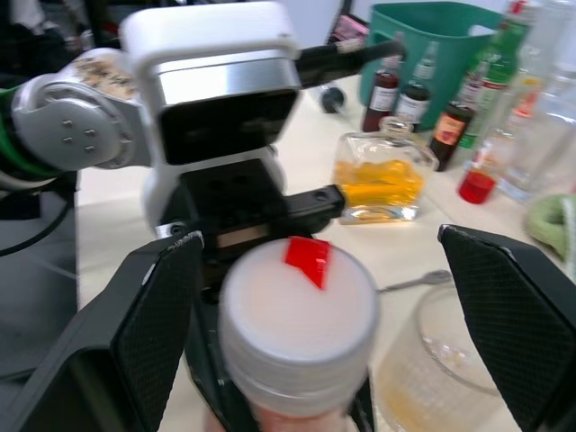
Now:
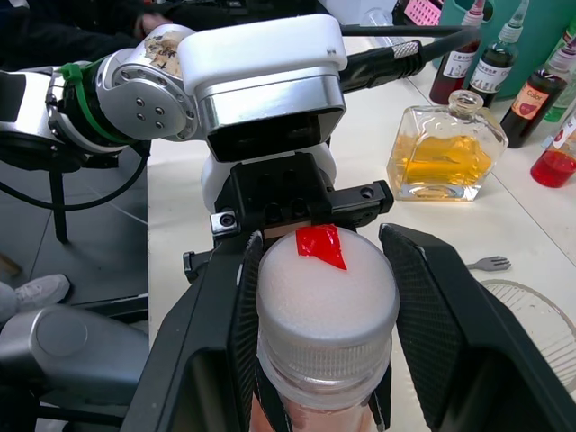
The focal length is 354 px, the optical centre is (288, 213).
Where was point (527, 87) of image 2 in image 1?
[445, 117]
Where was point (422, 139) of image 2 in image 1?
[359, 164]
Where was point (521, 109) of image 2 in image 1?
[442, 135]
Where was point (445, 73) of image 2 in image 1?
[372, 106]
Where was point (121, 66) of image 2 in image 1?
[45, 85]
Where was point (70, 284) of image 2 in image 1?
out of view
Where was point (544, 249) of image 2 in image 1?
hidden
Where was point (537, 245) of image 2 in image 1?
hidden
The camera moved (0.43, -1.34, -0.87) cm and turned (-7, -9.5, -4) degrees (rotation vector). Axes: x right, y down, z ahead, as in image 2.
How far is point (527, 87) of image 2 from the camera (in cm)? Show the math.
Match in image 1: (445, 117)
Lens distortion: small
With the camera's turn undone = (445, 117) rotated by (7, 9.5, 4) degrees = (540, 72)
Shift in y = 72 − 87 = -15 px
Pixels from centre = 72 − 213 = -141 px
Depth = (focal length × move down − pixels from centre × move ahead) / shift = (354 × (-1.34) − (-141) × (-0.87)) / (-15) = (-474.36 − 122.67) / (-15) = -597.03 / (-15) = 39.8 cm
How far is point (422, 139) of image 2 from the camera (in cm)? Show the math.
Match in image 1: (359, 164)
Lens distortion: small
With the camera's turn undone = (359, 164) rotated by (7, 9.5, 4) degrees = (431, 123)
Shift in y = 123 − 139 = -16 px
Pixels from centre = 123 − 213 = -90 px
Depth = (focal length × move down − pixels from centre × move ahead) / shift = (354 × (-1.34) − (-90) × (-0.87)) / (-16) = (-474.36 − 78.3) / (-16) = -552.66 / (-16) = 34.5 cm
